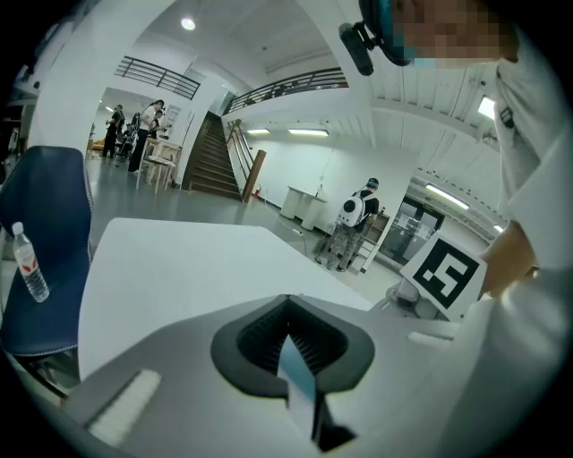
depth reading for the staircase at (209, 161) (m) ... 3.0
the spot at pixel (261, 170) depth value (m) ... 4.5
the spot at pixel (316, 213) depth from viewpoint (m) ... 2.9
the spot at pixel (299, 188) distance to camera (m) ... 3.7
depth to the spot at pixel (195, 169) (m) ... 2.4
